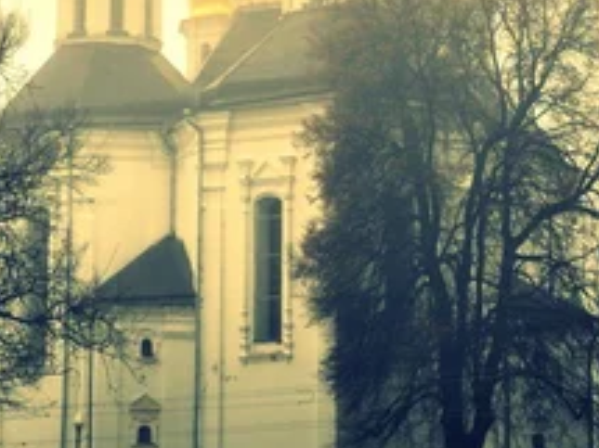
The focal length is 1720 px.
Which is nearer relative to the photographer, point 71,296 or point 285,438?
point 71,296

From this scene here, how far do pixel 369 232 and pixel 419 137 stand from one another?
1.98 meters

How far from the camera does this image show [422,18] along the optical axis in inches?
1219

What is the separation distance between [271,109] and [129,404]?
7.90m

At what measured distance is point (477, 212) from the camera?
29876 millimetres

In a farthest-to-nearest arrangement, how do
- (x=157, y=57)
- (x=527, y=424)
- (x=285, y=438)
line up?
(x=157, y=57) → (x=285, y=438) → (x=527, y=424)

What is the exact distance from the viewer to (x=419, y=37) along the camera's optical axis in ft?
101

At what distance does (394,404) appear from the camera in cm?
2990

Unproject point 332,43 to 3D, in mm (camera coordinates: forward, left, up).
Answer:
(31486, -616, 3335)

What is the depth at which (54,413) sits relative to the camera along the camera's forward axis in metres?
41.7

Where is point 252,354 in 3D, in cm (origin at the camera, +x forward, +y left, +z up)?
(4073, 112, -309)

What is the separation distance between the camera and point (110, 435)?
41280 mm

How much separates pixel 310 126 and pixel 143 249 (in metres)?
12.8

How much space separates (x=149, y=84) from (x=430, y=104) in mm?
17591

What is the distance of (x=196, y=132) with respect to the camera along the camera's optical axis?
4314 centimetres

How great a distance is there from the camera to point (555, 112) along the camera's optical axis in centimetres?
3003

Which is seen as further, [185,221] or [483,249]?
[185,221]

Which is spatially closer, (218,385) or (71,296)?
(71,296)

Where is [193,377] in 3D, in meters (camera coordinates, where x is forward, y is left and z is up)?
(41.55, 2.55, -3.69)

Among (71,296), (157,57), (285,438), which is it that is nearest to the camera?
(71,296)

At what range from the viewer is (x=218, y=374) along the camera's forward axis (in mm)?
41114

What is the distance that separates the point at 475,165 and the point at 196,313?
12.7 m

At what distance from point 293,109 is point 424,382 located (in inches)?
515
